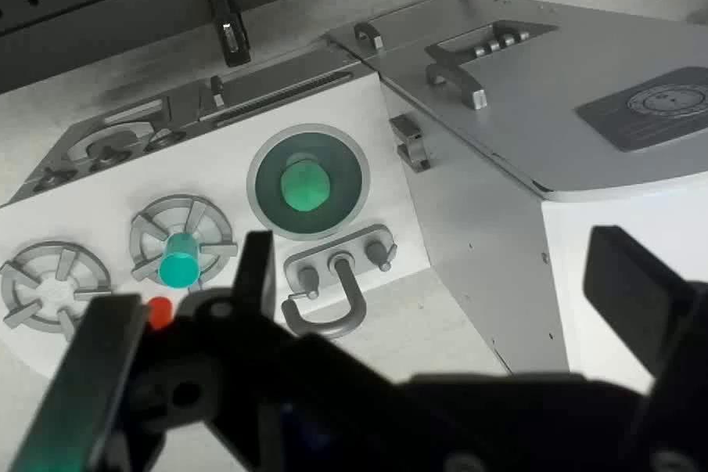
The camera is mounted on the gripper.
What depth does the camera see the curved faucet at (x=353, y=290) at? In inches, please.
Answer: 27.7 inches
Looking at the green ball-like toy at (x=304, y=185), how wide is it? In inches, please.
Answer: 2.6 inches
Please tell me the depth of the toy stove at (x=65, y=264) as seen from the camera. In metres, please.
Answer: 0.713 metres
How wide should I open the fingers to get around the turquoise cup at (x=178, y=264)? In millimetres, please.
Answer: 44 millimetres
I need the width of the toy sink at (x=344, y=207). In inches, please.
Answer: 6.3 inches
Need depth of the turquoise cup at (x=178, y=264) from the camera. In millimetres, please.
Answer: 668 millimetres
